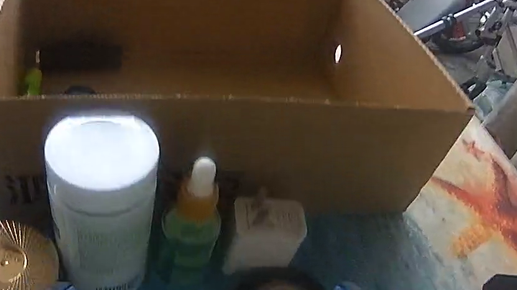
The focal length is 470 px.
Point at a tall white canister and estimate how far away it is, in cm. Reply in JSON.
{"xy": [102, 205], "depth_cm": 18.1}
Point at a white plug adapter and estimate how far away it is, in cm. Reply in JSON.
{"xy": [266, 236], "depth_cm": 24.6}
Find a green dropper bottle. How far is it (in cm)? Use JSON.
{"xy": [193, 226], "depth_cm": 22.7}
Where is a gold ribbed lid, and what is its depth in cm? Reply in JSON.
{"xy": [6, 265], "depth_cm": 21.0}
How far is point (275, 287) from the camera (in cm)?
26.2
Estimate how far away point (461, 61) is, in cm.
159.2
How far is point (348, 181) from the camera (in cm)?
28.4
